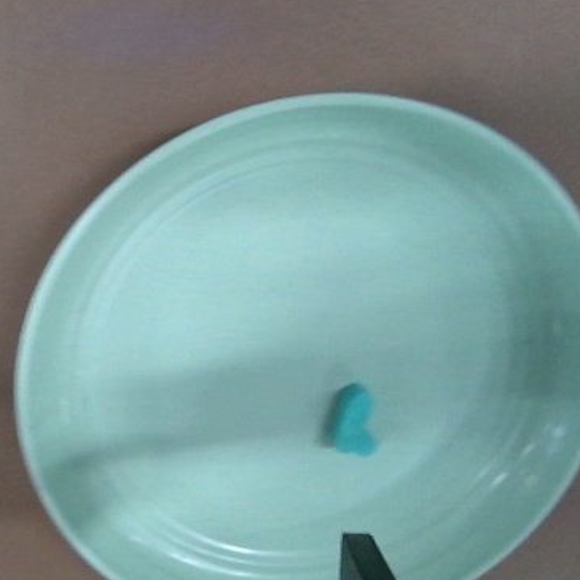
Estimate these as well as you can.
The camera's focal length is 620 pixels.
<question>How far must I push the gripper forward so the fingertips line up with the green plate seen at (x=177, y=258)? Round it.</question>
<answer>5 cm ahead.</answer>
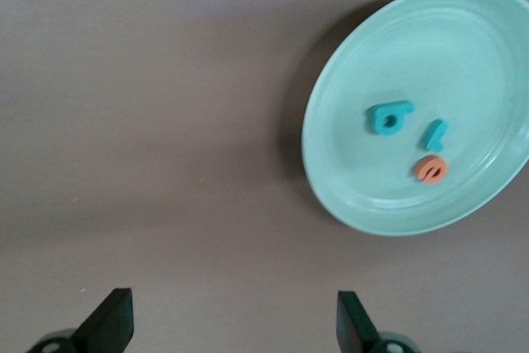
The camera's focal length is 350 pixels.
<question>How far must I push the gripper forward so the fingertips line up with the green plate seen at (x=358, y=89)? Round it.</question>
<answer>11 cm ahead.</answer>
